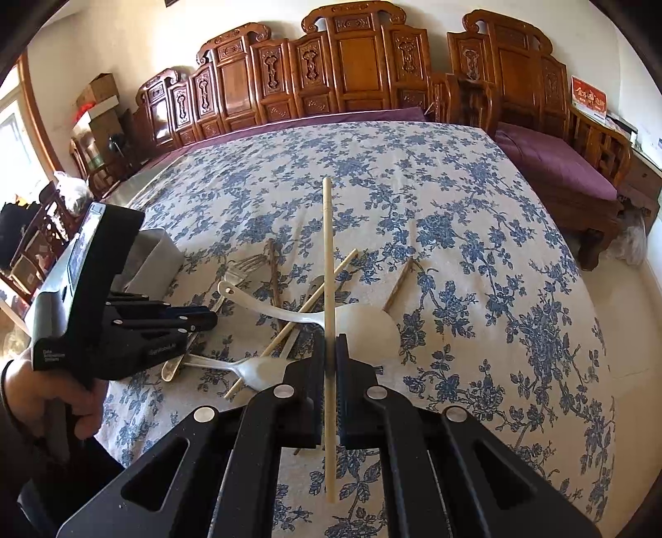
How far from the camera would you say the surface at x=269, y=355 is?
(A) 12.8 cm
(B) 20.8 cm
B
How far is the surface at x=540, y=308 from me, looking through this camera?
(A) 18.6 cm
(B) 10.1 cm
A
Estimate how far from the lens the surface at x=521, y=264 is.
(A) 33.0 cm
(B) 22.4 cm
B
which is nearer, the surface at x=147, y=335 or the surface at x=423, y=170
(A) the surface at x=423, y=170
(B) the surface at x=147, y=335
B
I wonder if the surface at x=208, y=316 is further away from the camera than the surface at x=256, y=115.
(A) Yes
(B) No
B
